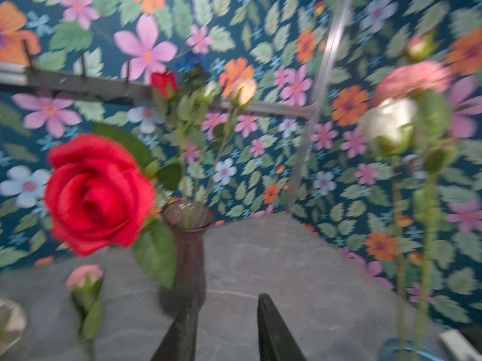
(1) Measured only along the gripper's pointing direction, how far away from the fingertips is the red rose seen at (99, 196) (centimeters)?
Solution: 3.9
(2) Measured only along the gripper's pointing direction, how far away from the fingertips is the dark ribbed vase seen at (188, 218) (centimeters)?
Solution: 26.7
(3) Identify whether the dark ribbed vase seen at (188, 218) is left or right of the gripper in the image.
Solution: left
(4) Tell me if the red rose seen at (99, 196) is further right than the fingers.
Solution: No.
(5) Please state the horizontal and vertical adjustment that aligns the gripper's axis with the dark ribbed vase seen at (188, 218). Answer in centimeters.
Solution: 8.2 to the left and 14.2 down
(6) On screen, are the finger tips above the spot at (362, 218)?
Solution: No.
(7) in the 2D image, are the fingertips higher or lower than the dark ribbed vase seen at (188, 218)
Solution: Lower.
